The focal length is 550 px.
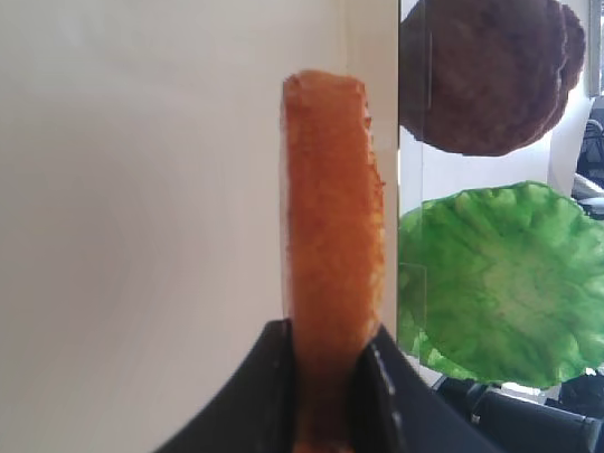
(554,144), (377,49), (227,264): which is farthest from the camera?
(554,144)

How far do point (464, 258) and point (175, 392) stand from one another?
179 millimetres

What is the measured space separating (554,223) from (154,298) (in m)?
0.204

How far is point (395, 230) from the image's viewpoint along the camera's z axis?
0.280 metres

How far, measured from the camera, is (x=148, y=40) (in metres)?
0.174

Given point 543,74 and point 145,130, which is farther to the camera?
point 543,74

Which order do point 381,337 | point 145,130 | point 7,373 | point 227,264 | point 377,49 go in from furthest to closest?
1. point 377,49
2. point 227,264
3. point 145,130
4. point 7,373
5. point 381,337

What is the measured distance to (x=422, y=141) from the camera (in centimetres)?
28.9

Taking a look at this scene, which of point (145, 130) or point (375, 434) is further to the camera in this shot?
point (145, 130)

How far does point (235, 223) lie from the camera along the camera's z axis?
21.6 centimetres

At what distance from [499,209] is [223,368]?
0.168m

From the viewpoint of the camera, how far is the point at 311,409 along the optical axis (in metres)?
0.101

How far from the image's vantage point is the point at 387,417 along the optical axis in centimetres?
8.0

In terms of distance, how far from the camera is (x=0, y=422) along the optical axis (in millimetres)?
153

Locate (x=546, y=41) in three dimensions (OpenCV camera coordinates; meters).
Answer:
(0.107, -0.081, 0.237)

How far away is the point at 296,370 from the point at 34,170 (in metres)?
0.098

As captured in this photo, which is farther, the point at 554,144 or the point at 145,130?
the point at 554,144

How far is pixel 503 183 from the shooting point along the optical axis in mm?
513

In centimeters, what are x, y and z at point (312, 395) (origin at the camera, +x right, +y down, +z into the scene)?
(0.2, 3.0, 9.9)

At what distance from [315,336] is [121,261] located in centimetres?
10.2

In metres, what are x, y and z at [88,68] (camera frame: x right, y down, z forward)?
(-0.061, -0.045, 0.160)

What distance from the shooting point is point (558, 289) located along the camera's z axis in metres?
0.288

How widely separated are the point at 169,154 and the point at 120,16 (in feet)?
0.147
